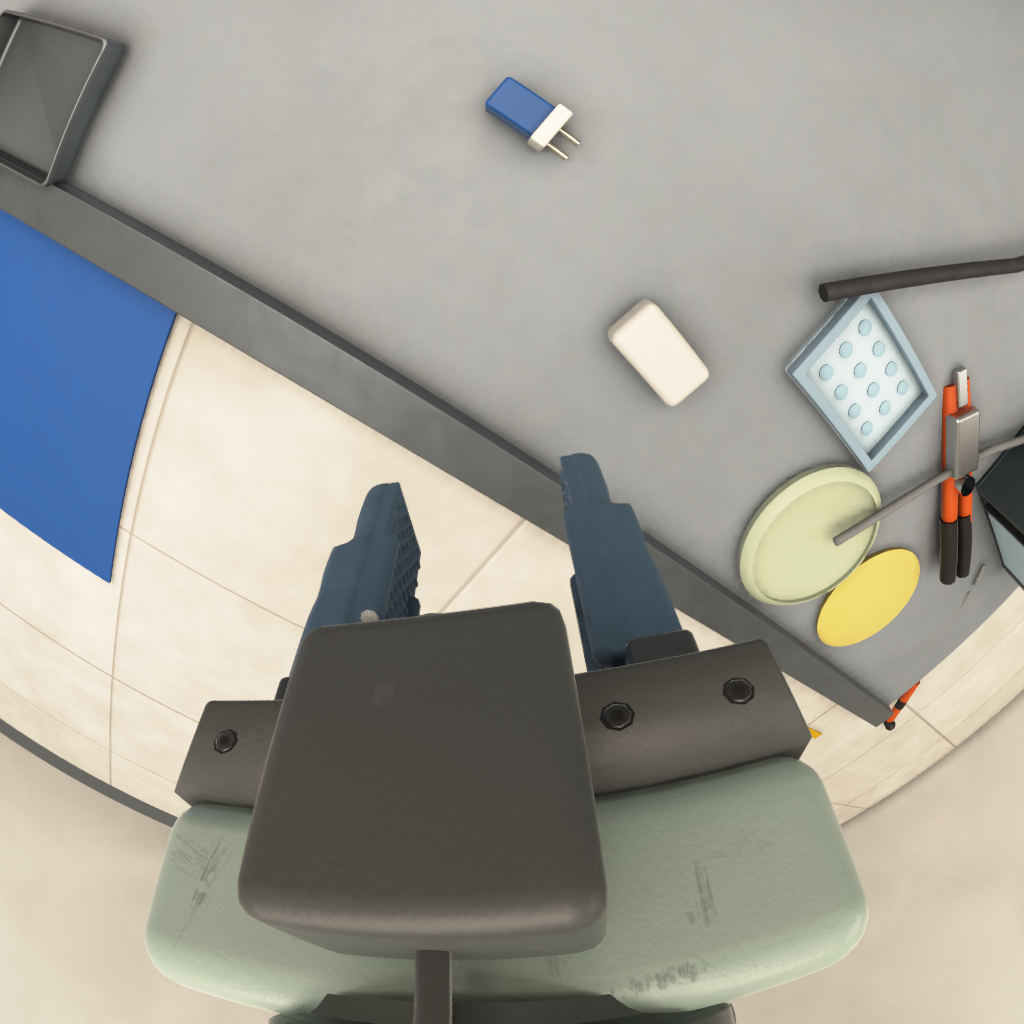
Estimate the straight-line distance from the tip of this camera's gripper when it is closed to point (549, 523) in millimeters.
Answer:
346

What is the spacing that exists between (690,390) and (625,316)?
0.284 feet

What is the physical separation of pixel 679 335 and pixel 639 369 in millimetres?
46

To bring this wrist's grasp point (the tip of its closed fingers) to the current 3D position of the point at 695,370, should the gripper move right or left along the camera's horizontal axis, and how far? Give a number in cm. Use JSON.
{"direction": "right", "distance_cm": 16.6}

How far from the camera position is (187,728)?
0.787 meters

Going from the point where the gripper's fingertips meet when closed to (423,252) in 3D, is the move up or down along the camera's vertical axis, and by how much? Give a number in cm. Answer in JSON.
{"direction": "up", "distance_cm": 20.9}

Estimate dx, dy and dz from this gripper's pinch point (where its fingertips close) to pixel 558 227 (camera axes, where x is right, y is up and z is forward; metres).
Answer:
(0.045, 0.228, 0.212)

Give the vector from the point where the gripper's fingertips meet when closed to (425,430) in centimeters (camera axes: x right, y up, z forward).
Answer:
(-6.7, 6.9, 28.1)

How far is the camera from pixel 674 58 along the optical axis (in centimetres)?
28.5

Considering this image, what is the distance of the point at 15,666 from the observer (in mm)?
708

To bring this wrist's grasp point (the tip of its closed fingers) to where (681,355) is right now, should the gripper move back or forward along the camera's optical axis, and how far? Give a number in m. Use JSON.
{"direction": "forward", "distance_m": 0.247}

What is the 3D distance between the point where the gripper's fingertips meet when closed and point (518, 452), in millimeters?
318

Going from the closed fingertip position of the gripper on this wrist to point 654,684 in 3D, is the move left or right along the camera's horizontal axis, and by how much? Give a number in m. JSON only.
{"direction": "right", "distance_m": 0.028}

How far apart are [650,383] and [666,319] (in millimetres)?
58

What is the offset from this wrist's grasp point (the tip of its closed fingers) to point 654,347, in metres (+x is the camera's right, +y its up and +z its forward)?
(0.126, 0.135, 0.243)

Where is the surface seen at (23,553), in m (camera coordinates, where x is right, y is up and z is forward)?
(-0.767, -0.065, 0.545)

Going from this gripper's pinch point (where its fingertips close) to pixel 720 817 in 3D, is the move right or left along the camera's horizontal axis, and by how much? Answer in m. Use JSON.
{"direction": "right", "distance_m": 0.032}

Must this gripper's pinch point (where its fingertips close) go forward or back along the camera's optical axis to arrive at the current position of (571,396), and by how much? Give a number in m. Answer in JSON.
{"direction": "forward", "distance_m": 0.296}

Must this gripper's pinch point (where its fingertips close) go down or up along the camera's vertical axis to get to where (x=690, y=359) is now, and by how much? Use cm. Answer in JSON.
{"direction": "up", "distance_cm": 12.8}

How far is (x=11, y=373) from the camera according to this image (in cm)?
39.2
